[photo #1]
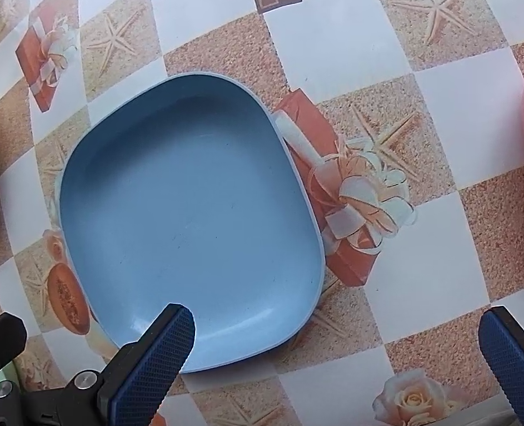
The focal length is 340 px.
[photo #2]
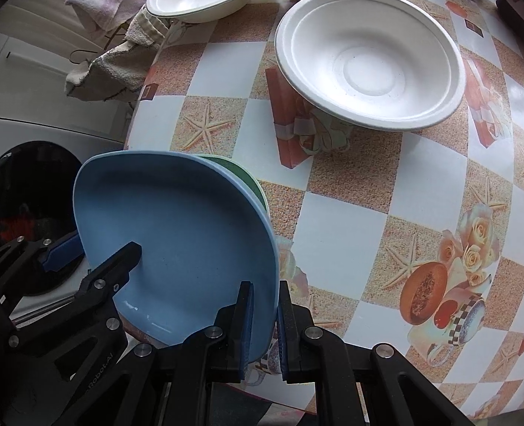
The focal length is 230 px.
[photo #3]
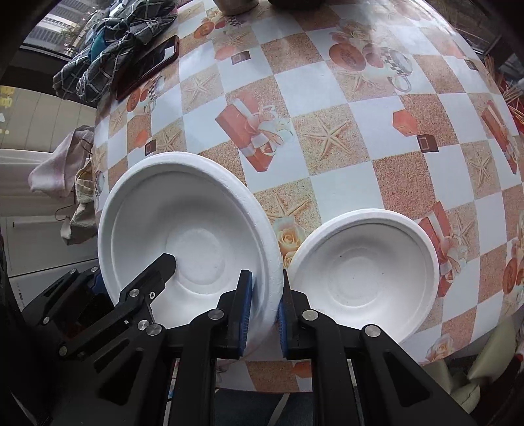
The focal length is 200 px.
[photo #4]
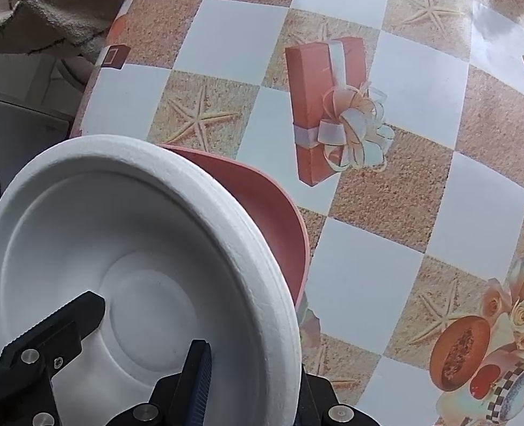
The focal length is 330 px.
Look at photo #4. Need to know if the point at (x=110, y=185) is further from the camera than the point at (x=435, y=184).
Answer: No.
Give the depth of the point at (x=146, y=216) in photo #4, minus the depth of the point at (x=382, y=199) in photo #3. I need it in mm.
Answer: -52 millimetres.
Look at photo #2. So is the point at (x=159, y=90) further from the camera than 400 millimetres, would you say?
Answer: No.
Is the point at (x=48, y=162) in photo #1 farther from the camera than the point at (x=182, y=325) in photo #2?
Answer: Yes.
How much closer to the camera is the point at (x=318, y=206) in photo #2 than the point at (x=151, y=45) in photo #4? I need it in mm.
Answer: 49 millimetres.
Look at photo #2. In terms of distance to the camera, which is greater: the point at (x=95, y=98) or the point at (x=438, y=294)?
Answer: The point at (x=95, y=98).
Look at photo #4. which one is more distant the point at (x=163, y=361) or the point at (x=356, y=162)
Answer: The point at (x=356, y=162).
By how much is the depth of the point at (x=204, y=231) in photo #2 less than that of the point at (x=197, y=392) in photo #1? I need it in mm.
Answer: 68 millimetres.
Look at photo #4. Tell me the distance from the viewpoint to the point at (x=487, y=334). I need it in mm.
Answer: 167 millimetres.
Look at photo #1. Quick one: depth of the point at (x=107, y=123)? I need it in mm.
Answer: 178 millimetres.
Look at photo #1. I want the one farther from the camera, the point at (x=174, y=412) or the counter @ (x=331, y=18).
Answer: The point at (x=174, y=412).
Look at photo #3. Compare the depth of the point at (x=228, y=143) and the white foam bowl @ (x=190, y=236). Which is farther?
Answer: The point at (x=228, y=143).
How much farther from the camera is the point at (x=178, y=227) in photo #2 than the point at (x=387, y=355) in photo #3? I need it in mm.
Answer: 81 millimetres.
